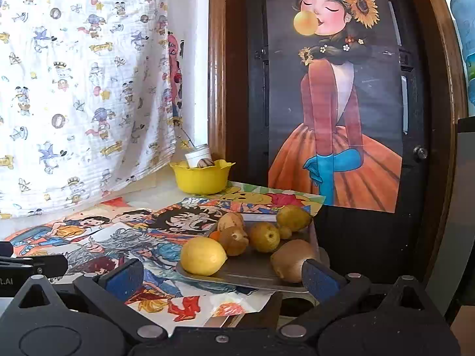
Would you mind estimating how wide the large yellow fruit at (202, 256) is? About 6.3 cm.
Could you work out the distance between the large yellow fruit at (202, 256) and the yellow bowl at (206, 181)? About 45.6 cm.
Tell me: the yellow bowl at (206, 181) or the large yellow fruit at (202, 256), which is nearer the camera? The large yellow fruit.
